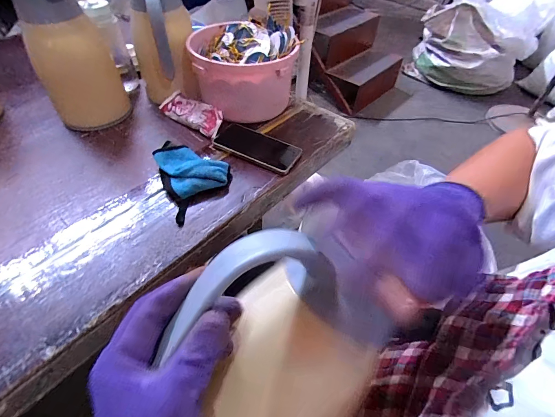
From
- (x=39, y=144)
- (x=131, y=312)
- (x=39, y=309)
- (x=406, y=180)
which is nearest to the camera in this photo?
(x=131, y=312)

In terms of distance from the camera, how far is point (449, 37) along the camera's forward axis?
6.658 ft

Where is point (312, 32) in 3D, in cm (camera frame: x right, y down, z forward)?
(11.4, -57.7, 98.3)

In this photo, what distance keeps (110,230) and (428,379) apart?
1.440 ft

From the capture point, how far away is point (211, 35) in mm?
662

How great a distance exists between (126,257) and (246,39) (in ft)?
1.59

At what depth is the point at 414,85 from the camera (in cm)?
233.4

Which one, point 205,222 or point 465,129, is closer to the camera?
point 205,222

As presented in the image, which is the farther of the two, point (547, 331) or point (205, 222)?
point (205, 222)

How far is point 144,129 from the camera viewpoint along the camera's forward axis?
0.63 metres

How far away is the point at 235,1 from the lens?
2.02m

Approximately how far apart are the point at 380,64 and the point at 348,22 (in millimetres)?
354

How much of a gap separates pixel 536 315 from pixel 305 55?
1.02m

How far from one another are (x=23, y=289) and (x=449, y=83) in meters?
2.71

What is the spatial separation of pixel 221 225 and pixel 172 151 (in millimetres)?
177

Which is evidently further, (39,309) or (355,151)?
(355,151)

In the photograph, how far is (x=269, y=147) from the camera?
62.7 centimetres

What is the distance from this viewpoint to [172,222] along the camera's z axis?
46.4 cm

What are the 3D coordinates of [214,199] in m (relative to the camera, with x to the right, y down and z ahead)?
(-0.104, -0.015, 0.502)

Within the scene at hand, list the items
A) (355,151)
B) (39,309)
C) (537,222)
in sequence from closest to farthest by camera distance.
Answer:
(537,222)
(39,309)
(355,151)

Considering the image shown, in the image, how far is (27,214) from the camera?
46.9cm

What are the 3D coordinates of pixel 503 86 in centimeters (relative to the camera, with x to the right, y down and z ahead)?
(167.2, -90.0, 222.4)

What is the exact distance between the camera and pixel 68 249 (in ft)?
1.40
